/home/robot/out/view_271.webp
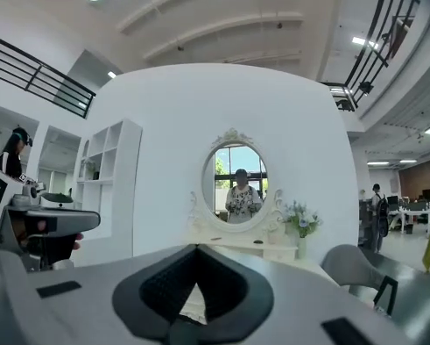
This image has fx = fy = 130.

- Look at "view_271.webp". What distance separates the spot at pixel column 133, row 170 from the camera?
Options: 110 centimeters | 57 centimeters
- 110 centimeters
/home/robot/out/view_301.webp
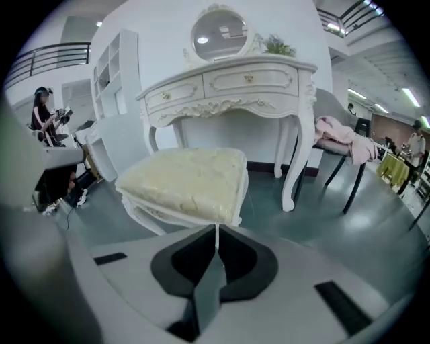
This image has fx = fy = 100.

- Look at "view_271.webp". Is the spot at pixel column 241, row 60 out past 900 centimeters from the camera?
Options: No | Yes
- No
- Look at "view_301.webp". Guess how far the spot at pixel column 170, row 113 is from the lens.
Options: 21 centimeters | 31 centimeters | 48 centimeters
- 48 centimeters
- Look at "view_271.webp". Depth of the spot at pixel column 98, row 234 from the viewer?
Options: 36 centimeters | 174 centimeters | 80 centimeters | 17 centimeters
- 80 centimeters
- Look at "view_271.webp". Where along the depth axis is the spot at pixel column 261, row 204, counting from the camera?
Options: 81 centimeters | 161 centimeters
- 81 centimeters
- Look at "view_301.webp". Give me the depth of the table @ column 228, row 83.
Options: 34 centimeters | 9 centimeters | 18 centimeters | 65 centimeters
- 34 centimeters
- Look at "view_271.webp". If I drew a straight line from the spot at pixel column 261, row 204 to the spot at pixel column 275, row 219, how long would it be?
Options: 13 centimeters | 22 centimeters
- 13 centimeters
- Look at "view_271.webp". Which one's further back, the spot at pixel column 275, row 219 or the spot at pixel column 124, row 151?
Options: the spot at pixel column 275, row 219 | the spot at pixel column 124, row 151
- the spot at pixel column 124, row 151
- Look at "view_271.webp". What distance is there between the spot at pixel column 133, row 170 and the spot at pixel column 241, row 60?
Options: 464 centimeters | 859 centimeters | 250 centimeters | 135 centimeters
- 464 centimeters
